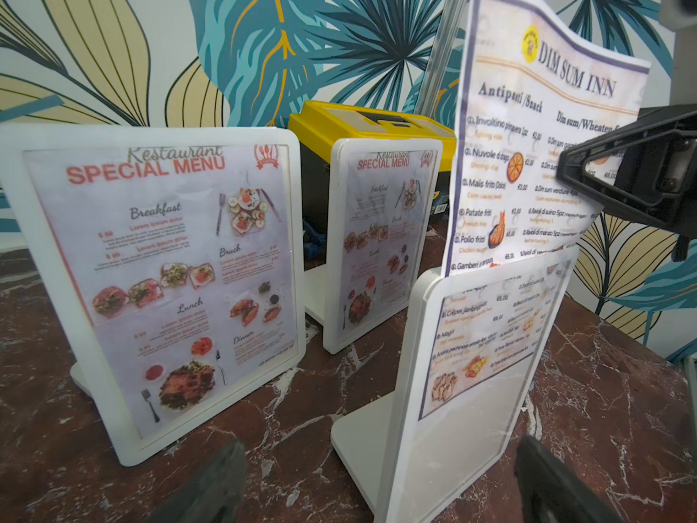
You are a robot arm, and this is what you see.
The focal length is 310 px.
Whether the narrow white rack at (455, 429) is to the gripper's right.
yes
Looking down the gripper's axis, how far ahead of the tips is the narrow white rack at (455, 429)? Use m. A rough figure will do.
0.09 meters
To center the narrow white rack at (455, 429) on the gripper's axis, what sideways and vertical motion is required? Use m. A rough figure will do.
right by 0.05 meters; down by 0.11 meters
